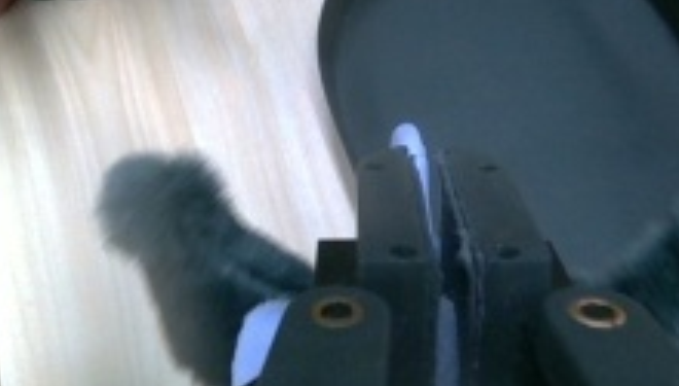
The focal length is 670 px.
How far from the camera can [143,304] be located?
0.932ft

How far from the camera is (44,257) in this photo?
0.30 m

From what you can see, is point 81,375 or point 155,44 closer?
point 81,375

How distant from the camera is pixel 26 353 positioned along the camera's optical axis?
11.26 inches

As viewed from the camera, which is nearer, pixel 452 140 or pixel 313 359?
pixel 313 359

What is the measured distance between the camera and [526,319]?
76 millimetres

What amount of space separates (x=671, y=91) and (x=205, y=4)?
0.22m

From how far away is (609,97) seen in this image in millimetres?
273

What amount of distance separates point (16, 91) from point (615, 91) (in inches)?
10.93

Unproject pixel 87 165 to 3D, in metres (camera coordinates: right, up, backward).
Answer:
(-0.114, 0.013, -0.310)

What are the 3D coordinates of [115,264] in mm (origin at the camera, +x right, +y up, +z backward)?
(-95, -30, -292)

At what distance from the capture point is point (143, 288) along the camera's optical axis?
28.6 cm

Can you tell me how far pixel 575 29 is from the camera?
0.936ft

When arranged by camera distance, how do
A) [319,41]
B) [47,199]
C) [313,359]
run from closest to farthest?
[313,359] → [319,41] → [47,199]

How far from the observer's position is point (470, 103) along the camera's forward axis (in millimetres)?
285

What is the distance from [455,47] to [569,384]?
247 mm

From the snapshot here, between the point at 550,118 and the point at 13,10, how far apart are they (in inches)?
10.74

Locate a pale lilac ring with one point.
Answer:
(412, 146)
